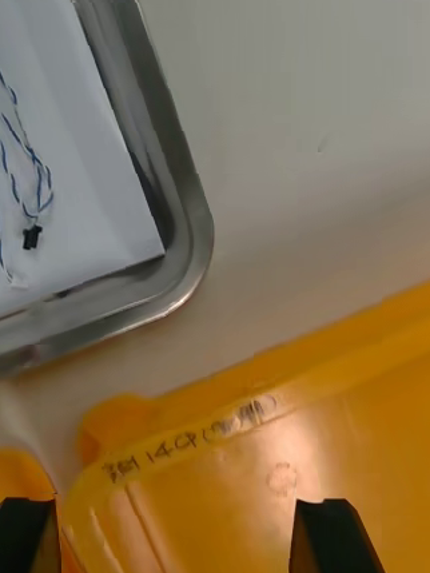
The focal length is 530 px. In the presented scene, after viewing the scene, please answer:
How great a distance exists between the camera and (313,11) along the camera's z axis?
26.0 centimetres

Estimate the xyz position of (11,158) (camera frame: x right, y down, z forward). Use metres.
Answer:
(-0.096, -0.060, 0.239)

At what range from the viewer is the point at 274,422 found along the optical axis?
308 mm

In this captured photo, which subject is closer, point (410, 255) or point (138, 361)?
point (138, 361)

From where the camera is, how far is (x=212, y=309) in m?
0.284

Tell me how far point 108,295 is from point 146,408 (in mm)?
65

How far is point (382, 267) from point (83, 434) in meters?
0.188

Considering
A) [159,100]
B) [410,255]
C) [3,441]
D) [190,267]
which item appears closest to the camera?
[159,100]

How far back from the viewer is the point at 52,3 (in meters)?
0.228

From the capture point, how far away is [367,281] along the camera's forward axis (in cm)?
30.2

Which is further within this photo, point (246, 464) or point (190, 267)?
point (246, 464)

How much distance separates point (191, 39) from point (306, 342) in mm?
164

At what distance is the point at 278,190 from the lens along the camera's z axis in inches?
10.92

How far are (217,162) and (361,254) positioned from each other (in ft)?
0.317

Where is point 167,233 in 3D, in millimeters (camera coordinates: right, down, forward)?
(-24, -26, 259)

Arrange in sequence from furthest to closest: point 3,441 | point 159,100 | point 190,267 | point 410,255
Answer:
1. point 410,255
2. point 3,441
3. point 190,267
4. point 159,100

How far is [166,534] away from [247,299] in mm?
144

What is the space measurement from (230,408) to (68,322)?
8.3 centimetres

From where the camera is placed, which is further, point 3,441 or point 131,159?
point 3,441

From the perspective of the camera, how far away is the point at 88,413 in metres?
0.279

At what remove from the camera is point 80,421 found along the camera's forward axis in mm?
281

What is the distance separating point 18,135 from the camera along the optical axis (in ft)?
0.780

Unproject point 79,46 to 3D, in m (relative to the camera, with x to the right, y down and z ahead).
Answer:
(-0.063, -0.112, 0.235)
